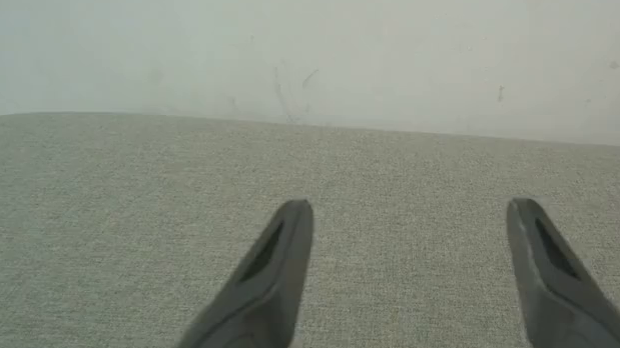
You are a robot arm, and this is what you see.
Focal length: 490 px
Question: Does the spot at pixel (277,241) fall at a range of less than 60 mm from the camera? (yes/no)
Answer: No

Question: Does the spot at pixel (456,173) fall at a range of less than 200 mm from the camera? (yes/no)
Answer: No

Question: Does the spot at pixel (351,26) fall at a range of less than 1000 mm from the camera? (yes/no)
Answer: Yes

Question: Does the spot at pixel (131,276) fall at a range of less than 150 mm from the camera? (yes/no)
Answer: No

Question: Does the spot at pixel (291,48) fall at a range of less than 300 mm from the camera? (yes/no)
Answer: No

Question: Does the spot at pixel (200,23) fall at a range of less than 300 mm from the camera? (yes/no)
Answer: No

